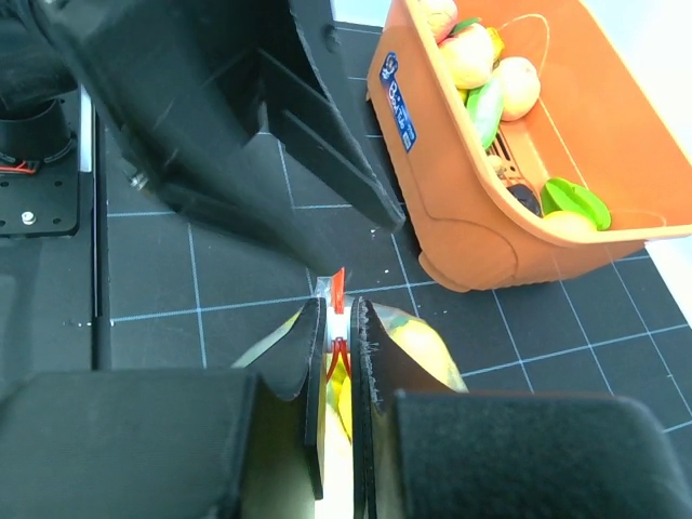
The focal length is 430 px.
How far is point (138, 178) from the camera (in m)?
0.167
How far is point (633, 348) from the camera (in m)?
0.520
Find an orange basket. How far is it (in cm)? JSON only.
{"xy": [476, 207], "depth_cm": 35.9}
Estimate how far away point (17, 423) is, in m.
0.034
